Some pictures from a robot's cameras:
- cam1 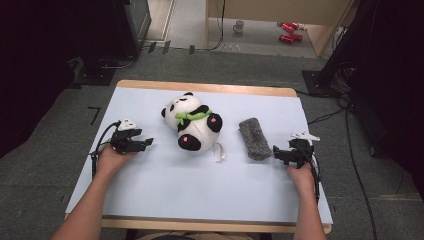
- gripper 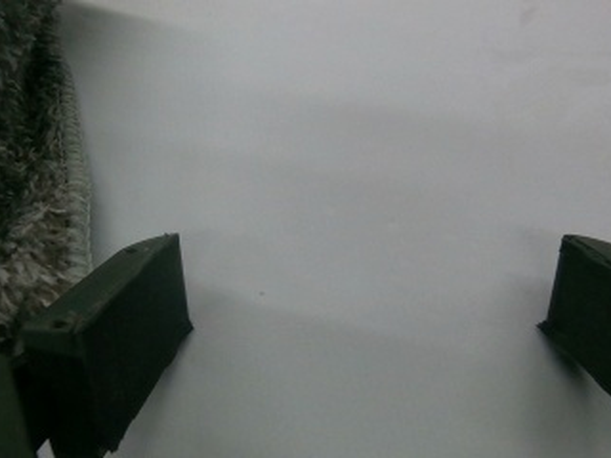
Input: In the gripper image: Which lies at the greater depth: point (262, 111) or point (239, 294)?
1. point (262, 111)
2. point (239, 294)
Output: 1
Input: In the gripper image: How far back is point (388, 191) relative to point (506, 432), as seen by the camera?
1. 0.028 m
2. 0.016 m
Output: 1
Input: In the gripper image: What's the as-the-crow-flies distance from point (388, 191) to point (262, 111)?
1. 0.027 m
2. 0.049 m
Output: 2
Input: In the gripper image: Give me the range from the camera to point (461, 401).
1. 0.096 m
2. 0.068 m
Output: 1
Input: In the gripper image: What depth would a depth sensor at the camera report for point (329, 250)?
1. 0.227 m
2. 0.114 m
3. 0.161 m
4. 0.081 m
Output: 2
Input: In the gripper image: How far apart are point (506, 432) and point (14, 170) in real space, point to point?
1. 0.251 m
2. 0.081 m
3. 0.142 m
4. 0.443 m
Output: 3
